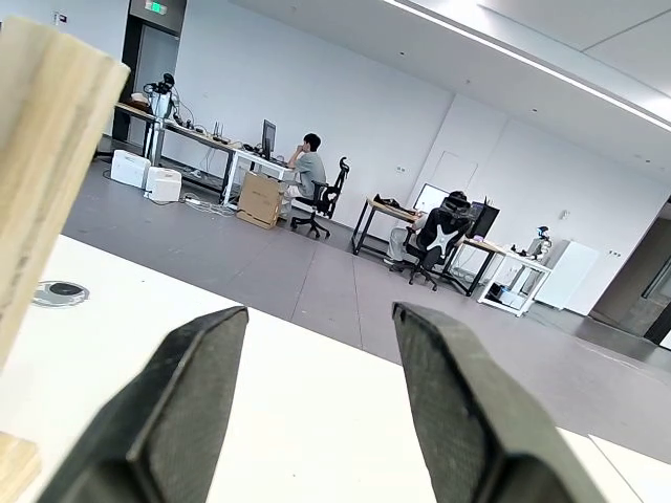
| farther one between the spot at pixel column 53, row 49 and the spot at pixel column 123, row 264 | the spot at pixel column 123, row 264 |
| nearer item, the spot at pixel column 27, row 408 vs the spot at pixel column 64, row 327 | the spot at pixel column 27, row 408 |
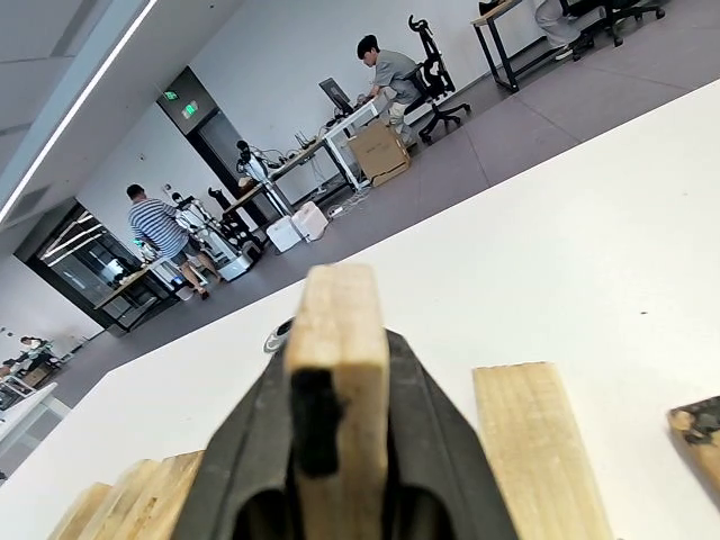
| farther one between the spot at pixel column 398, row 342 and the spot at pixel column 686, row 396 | the spot at pixel column 686, row 396 |
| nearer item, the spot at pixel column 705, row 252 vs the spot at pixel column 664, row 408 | the spot at pixel column 664, row 408 |
